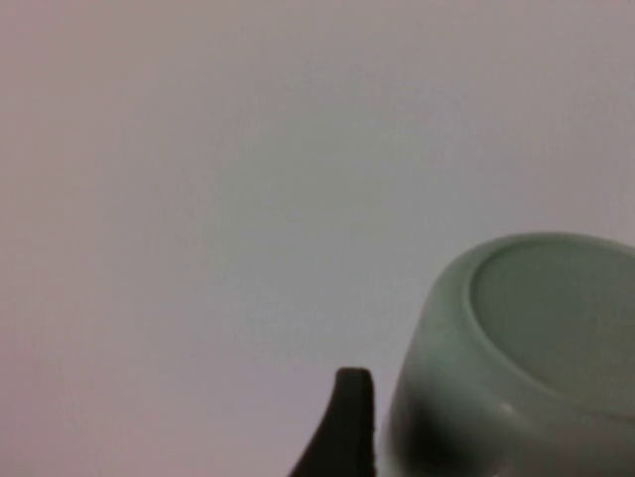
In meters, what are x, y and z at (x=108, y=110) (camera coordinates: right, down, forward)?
(-0.137, -0.093, 0.414)

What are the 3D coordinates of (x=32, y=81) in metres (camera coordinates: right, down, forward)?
(-0.192, -0.114, 0.419)

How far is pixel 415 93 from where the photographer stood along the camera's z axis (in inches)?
14.94

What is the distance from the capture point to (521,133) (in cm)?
37.1

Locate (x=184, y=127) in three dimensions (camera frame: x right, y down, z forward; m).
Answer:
(-0.085, -0.081, 0.408)

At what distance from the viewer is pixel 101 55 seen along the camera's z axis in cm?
40.7

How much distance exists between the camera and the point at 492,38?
37.0 cm

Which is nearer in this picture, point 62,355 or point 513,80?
point 513,80

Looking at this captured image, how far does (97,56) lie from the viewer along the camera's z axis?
0.408 meters

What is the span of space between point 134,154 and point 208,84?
7.1 cm

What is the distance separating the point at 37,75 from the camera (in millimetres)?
417

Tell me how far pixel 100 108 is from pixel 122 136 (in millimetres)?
24

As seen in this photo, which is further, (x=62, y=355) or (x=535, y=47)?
(x=62, y=355)

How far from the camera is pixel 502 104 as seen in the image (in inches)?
14.61

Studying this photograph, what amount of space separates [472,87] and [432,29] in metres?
0.045

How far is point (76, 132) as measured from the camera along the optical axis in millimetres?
420

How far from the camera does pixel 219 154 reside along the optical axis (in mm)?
406

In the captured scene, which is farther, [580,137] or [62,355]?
[62,355]

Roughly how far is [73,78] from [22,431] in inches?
10.60

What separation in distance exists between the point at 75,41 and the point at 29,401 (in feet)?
0.880

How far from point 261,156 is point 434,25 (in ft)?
0.448
